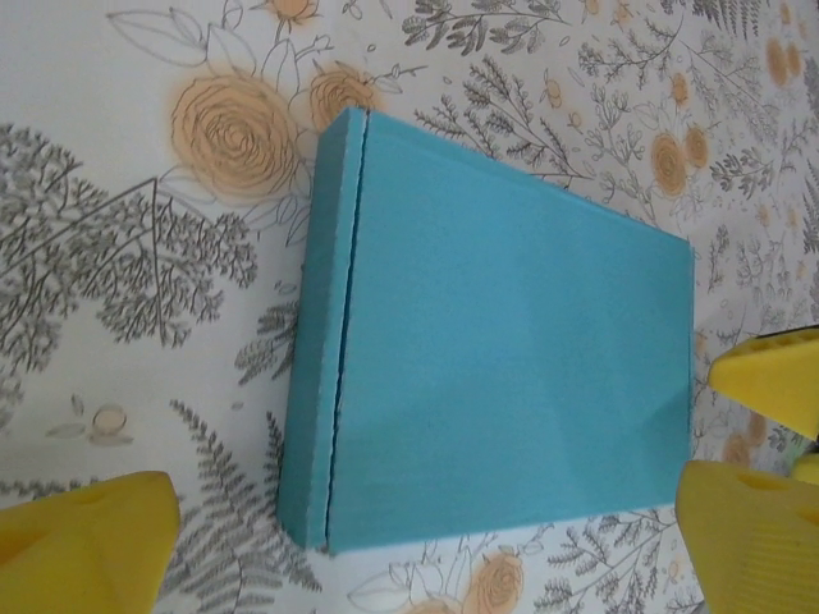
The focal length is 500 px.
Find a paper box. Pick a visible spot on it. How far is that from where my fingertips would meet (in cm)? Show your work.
Where the fingertips would meet: pixel (423, 490), depth ≈ 9.4 cm
Paper box: pixel (498, 372), depth ≈ 17.4 cm
Forward = object depth - fingertip depth = 17.4 - 9.4 = 8.0 cm
Right of the fingertips ≈ 2.8 cm
Down from the fingertips ≈ -1.2 cm
Straight-line distance = √(forward² + right² + down²) = √(8.0² + 2.8² + (-1.2)²) = 8.6 cm
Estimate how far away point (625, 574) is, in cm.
25.6
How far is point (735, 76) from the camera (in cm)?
36.5
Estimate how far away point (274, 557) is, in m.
0.154
